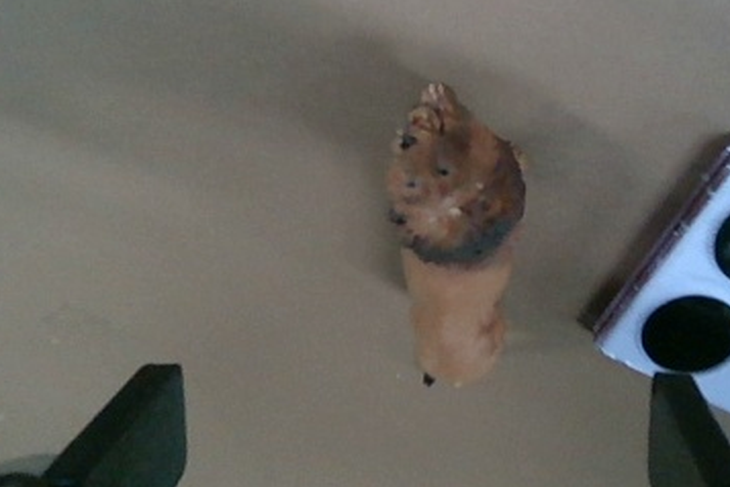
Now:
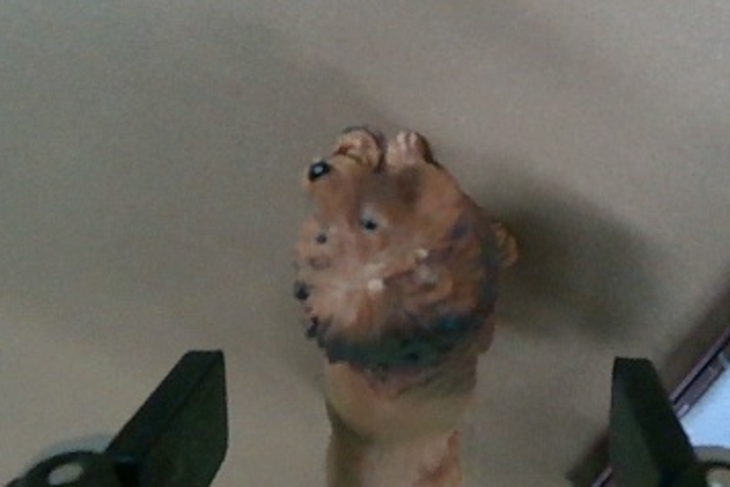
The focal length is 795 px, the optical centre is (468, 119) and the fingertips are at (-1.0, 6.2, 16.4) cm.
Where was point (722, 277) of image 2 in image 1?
[679, 163]
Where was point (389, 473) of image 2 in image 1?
[460, 330]
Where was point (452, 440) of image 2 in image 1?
[497, 304]
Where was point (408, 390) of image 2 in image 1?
[471, 274]
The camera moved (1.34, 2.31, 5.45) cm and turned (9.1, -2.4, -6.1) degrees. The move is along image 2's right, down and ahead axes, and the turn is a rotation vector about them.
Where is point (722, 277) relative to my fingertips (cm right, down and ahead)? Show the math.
In image 1: (679, 163)
Lens distortion: small
With the camera's turn undone = (679, 163) rotated by (-9.1, 2.4, 6.1) degrees = (708, 318)
Shift in y = 318 − 277 = 41 px
Pixels from centre = 318 − 119 = 199 px
Depth = (focal length × move down − pixels from centre × move ahead) ÷ shift = (795 × 2.31 − 199 × 5.45) ÷ 41 = (1836.45 − 1084.55) ÷ 41 = 751.9 ÷ 41 = 18.3 cm
Right of the camera = (x − centre x) × depth ÷ focal length = (722 − 468) × 18.3 ÷ 795 = 5.8 cm
Down from the camera = (y − centre y) × depth ÷ focal length = (277 − 119) × 18.3 ÷ 795 = 3.6 cm
Offset = (right, down, depth) − fingertips = (5.8, 3.6, 18.3) − (-1.0, 6.2, 16.4) = (6.8, -2.6, 1.9) cm
Between the fingers? no
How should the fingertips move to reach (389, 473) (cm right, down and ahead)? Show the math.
In image 1: (460, 330)
Lens distortion: small
With the camera's turn undone = (460, 330) rotated by (-9.1, 2.4, 6.1) degrees = (463, 472)
Shift in x = 463 − 389 = 74 px
Pixels from centre = 463 − 468 = -5 px
Depth = (focal length × move right − pixels from centre × move ahead) ÷ shift = (795 × 1.34 − (-5) × 5.45) ÷ 74 = (1065.3 − (-27.25)) ÷ 74 = 1092.55 ÷ 74 = 14.8 cm
Right of the camera = (x − centre x) × depth ÷ focal length = (389 − 468) × 14.8 ÷ 795 = -1.5 cm
Down from the camera = (y − centre y) × depth ÷ focal length = (473 − 119) × 14.8 ÷ 795 = 6.6 cm
Offset = (right, down, depth) − fingertips = (-1.5, 6.6, 14.8) − (-1.0, 6.2, 16.4) = (-0.5, 0.4, -1.6) cm
Between the fingers? yes
